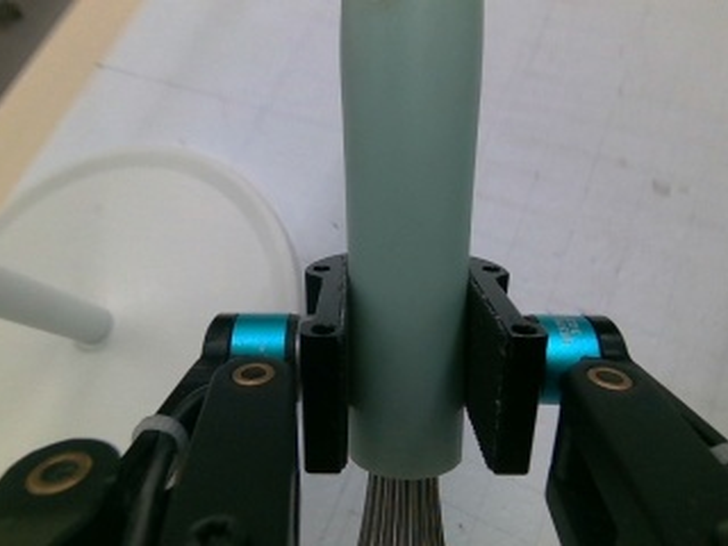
Question: the spot at column 69, row 83 further than 20 cm from cam
Yes or no?
Answer: yes

Question: Roughly how far is the spot at column 567, row 522 from the spot at column 240, row 221 in the actual scene? (Unit: centimeters)
Answer: Around 21 cm.

Question: Based on this photo, what's the distance between the handle at column 410, row 171 and the spot at column 69, row 83? (Unit: centimeters)
Answer: Best guess: 34 cm.

Question: Camera-wise, the spot at column 17, row 342 or the handle at column 410, row 171, which is closer?
Answer: Looks like the handle at column 410, row 171.

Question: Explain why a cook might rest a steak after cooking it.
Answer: Resting lets the juices settle back into the meat so fewer run out when it is cut.

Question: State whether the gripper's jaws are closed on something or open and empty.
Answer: The gripper is closed around a pale green handle.

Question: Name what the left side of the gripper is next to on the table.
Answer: A round white object

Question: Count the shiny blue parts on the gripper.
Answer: Two

